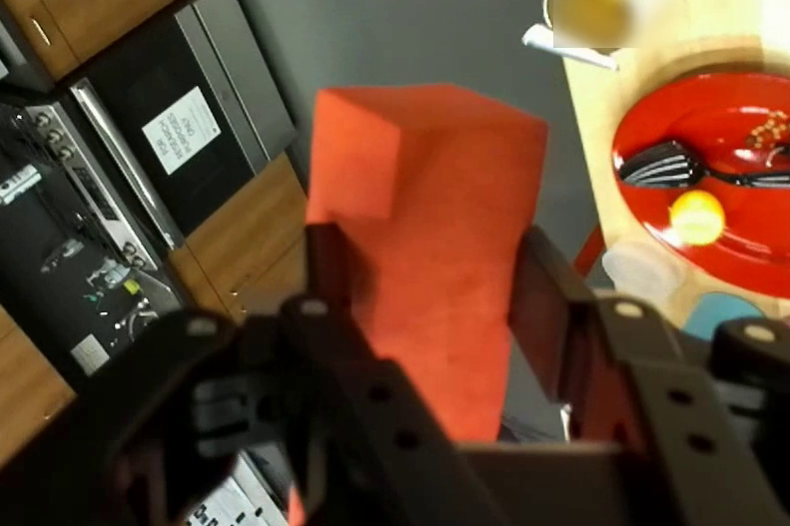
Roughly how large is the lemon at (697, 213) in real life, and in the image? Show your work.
True span: about 5.6 cm
Opposite edges: (697, 190), (697, 245)
Apparent span = 245 - 190 = 55 px
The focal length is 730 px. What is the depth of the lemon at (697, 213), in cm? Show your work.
Distance from the camera = focal length * true span / apparent span = 730 * 5.6 / 55 = 74.3 cm
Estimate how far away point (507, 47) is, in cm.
212.9
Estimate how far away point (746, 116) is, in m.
0.626
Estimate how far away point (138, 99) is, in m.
2.670
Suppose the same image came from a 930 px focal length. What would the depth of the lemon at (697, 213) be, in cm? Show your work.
Distance from the camera = focal length * true span / apparent span = 930 * 5.6 / 55 = 94.7 cm
